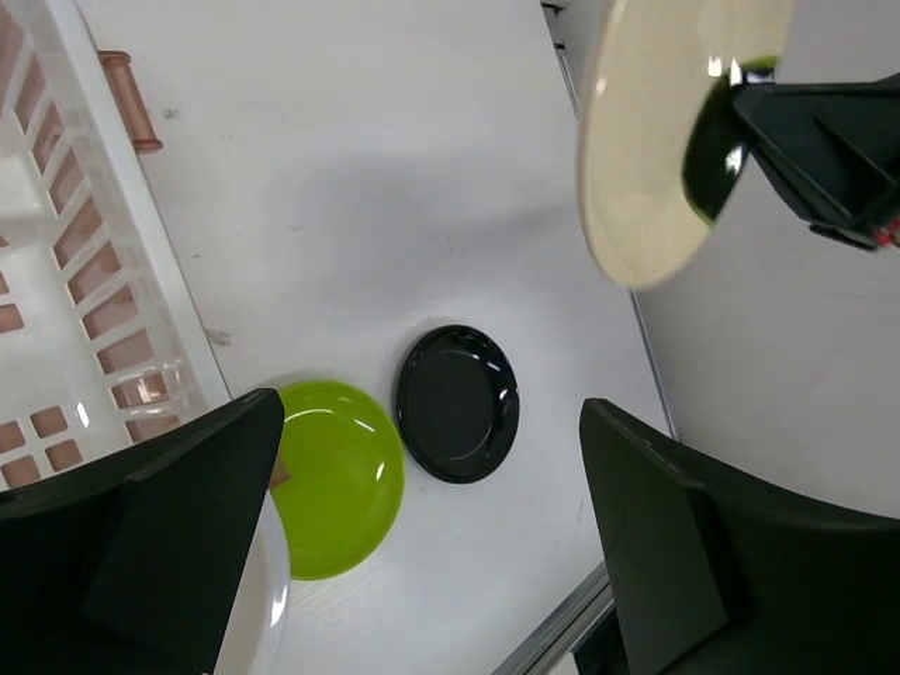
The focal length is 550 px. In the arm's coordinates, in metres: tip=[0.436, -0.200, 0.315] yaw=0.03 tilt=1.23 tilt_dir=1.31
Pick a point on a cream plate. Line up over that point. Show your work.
Cream plate: at (661, 55)
Spot straight below the gripper: (166, 444)
Offset right in the image ~ 0.080 m
Offset up in the image ~ 0.135 m
Image right, in the arm's axes = (cos(yaw), sin(yaw)) = (cos(0.03), sin(0.03)) = (1.000, 0.030)
Image up, in the arm's axes = (-sin(yaw), cos(yaw)) = (-0.030, 1.000)
Move = offset right * image right + offset up * image up = 0.080 * (1.000, 0.030) + 0.135 * (-0.030, 1.000) = (0.076, 0.137) m
New position = tip + move = (0.436, -0.200) + (0.076, 0.137) = (0.512, -0.063) m
Distance to move = sqrt(0.076**2 + 0.137**2) = 0.157 m
Lined up already (within 0.02 m)? 0.157 >= 0.02, so no
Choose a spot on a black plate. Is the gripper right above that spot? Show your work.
Black plate: at (457, 393)
Spot straight below the gripper: (166, 444)
Offset right in the image ~ 0.252 m
Offset up in the image ~ 0.061 m
Image right, in the arm's axes = (cos(yaw), sin(yaw)) = (cos(0.03), sin(0.03)) = (1.000, 0.030)
Image up, in the arm's axes = (-sin(yaw), cos(yaw)) = (-0.030, 1.000)
Move = offset right * image right + offset up * image up = 0.252 * (1.000, 0.030) + 0.061 * (-0.030, 1.000) = (0.250, 0.069) m
New position = tip + move = (0.436, -0.200) + (0.250, 0.069) = (0.686, -0.131) m
Distance to move = sqrt(0.250**2 + 0.069**2) = 0.259 m
Lined up (within 0.02 m)? 0.259 >= 0.02, so no
